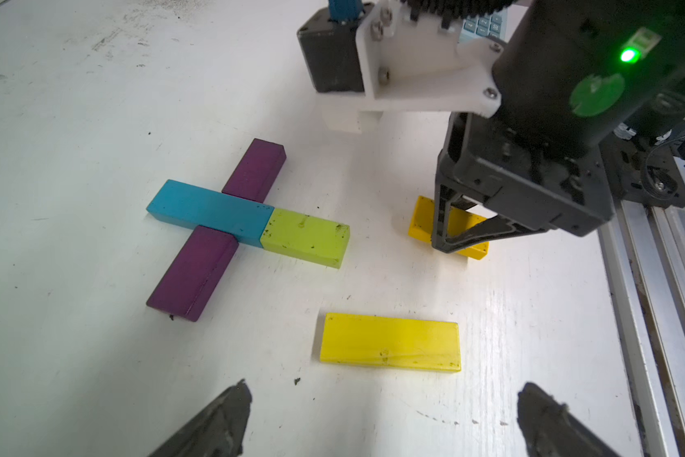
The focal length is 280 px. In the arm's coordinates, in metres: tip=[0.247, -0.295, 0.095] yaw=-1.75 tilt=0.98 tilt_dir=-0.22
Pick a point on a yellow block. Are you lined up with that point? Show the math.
Yellow block: at (361, 340)
Going straight down, the gripper lands at: (374, 401)
Error right in the picture: about -0.010 m
Error up in the picture: about 0.033 m
Picture right, in the arm's axes = (cos(yaw), sin(yaw)) = (cos(-1.75), sin(-1.75)) = (-0.178, -0.984)
Picture up, in the arm's axes = (-sin(yaw), cos(yaw)) = (0.984, -0.178)
Move = error right * picture right + error up * picture up = -0.010 * (-0.178, -0.984) + 0.033 * (0.984, -0.178) = (0.034, 0.004) m
Target = tip + move = (0.247, -0.295) + (0.034, 0.004) = (0.281, -0.291) m
Length of the move = sqrt(0.034^2 + 0.004^2) = 0.034 m
Lined up (within 0.02 m)? 0.034 >= 0.02, so no
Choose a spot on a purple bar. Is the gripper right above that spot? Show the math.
Purple bar: at (187, 285)
Going straight down, the gripper lands at: (374, 401)
Error right in the picture: about -0.127 m
Error up in the picture: about 0.064 m
Picture right, in the arm's axes = (cos(yaw), sin(yaw)) = (cos(-1.75), sin(-1.75)) = (-0.178, -0.984)
Picture up, in the arm's axes = (-sin(yaw), cos(yaw)) = (0.984, -0.178)
Move = error right * picture right + error up * picture up = -0.127 * (-0.178, -0.984) + 0.064 * (0.984, -0.178) = (0.086, 0.114) m
Target = tip + move = (0.247, -0.295) + (0.086, 0.114) = (0.333, -0.181) m
Length of the move = sqrt(0.086^2 + 0.114^2) = 0.143 m
Lined up (within 0.02 m)? 0.143 >= 0.02, so no
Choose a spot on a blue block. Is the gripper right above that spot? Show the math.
Blue block: at (184, 205)
Going straight down, the gripper lands at: (374, 401)
Error right in the picture: about -0.147 m
Error up in the picture: about 0.124 m
Picture right, in the arm's axes = (cos(yaw), sin(yaw)) = (cos(-1.75), sin(-1.75)) = (-0.178, -0.984)
Picture up, in the arm's axes = (-sin(yaw), cos(yaw)) = (0.984, -0.178)
Move = error right * picture right + error up * picture up = -0.147 * (-0.178, -0.984) + 0.124 * (0.984, -0.178) = (0.148, 0.123) m
Target = tip + move = (0.247, -0.295) + (0.148, 0.123) = (0.395, -0.172) m
Length of the move = sqrt(0.148^2 + 0.123^2) = 0.192 m
Lined up (within 0.02 m)? 0.192 >= 0.02, so no
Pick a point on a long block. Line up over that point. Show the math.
Long block: at (301, 236)
Going straight down, the gripper lands at: (374, 401)
Error right in the picture: about -0.056 m
Error up in the picture: about 0.103 m
Picture right, in the arm's axes = (cos(yaw), sin(yaw)) = (cos(-1.75), sin(-1.75)) = (-0.178, -0.984)
Picture up, in the arm's axes = (-sin(yaw), cos(yaw)) = (0.984, -0.178)
Move = error right * picture right + error up * picture up = -0.056 * (-0.178, -0.984) + 0.103 * (0.984, -0.178) = (0.111, 0.037) m
Target = tip + move = (0.247, -0.295) + (0.111, 0.037) = (0.358, -0.258) m
Length of the move = sqrt(0.111^2 + 0.037^2) = 0.117 m
Lined up before the move (within 0.02 m)? 0.117 >= 0.02, so no
